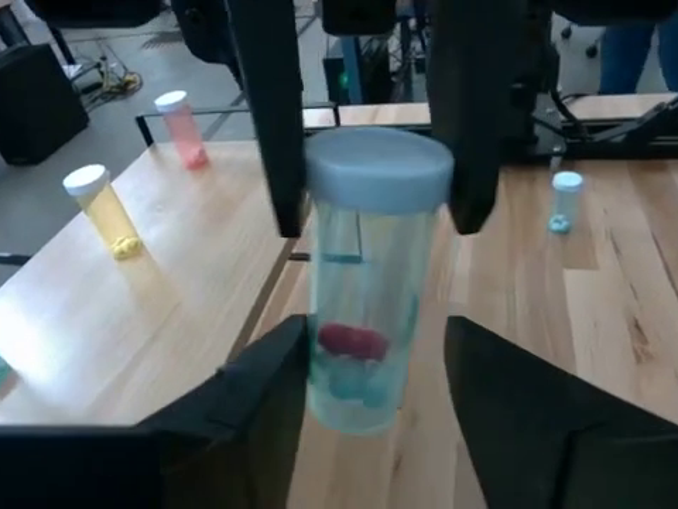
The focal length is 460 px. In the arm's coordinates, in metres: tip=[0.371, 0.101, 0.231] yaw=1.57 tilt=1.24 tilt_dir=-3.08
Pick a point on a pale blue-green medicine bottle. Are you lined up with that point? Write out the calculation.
Pale blue-green medicine bottle: pixel (367, 284)
Going straight down, the gripper lands at: (385, 338)
Gap right in the image ≈ -0.002 m
Gap up in the image ≈ -0.001 m
Image right, in the arm's axes = (cos(yaw), sin(yaw)) = (cos(1.57), sin(1.57)) = (0.001, 1.000)
Image up, in the arm's axes = (-sin(yaw), cos(yaw)) = (-1.000, 0.001)
Move = gap right × image right + gap up × image up = -0.002 × (0.001, 1.000) + (-0.001) × (-1.000, 0.001) = (0.001, -0.002) m
Target = tip + move = (0.371, 0.101) + (0.001, -0.002) = (0.372, 0.099) m
Distance to move = √(0.001² + (-0.002)²) = 0.002 m
Lined up (within 0.02 m)? 0.002 < 0.02, so yes
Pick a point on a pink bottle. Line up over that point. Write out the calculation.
Pink bottle: pixel (178, 129)
Going straight down, the gripper lands at: (385, 338)
Gap right in the image ≈ -0.161 m
Gap up in the image ≈ 0.296 m
Image right, in the arm's axes = (cos(yaw), sin(yaw)) = (cos(1.57), sin(1.57)) = (0.001, 1.000)
Image up, in the arm's axes = (-sin(yaw), cos(yaw)) = (-1.000, 0.001)
Move = gap right × image right + gap up × image up = -0.161 × (0.001, 1.000) + 0.296 × (-1.000, 0.001) = (-0.296, -0.161) m
Target = tip + move = (0.371, 0.101) + (-0.296, -0.161) = (0.075, -0.060) m
Distance to move = √((-0.296)² + (-0.161)²) = 0.337 m
Already lined up (within 0.02 m)? 0.337 ≥ 0.02, so no
